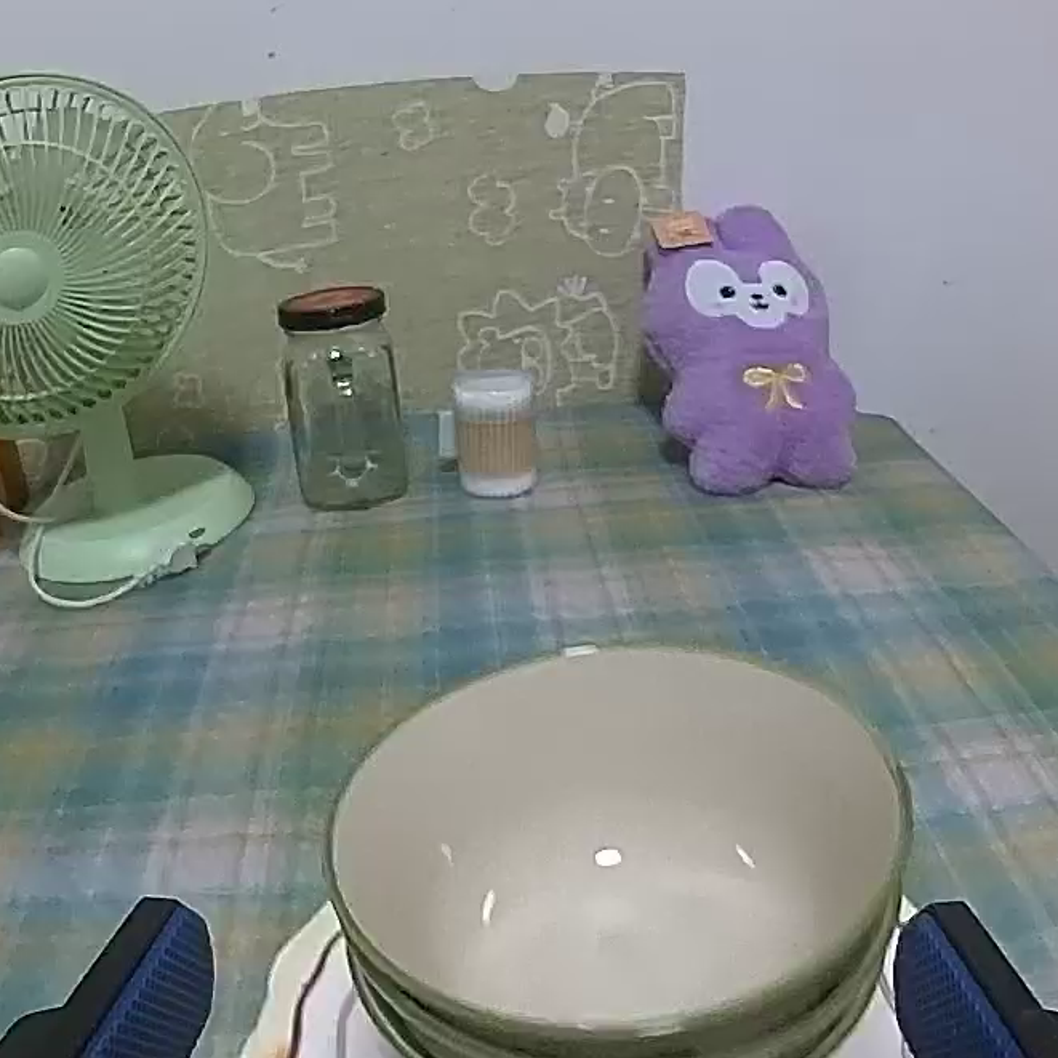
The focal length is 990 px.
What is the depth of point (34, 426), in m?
0.517
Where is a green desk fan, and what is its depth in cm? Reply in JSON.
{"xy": [29, 303], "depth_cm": 45.2}
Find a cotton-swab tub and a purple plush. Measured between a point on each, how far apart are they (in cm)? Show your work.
Cotton-swab tub: at (493, 431), depth ≈ 63.6 cm
Purple plush: at (757, 351), depth ≈ 63.1 cm
Difference across the image ≈ 18.5 cm
Depth difference = 63.6 − 63.1 = 0.5 cm
Total distance = √(difference across the image² + depth difference²) = √(18.5² + 0.5²) = 18.5 cm
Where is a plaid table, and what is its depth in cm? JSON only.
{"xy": [173, 735], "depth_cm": 44.9}
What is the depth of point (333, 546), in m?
0.612
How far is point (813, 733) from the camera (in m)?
0.230
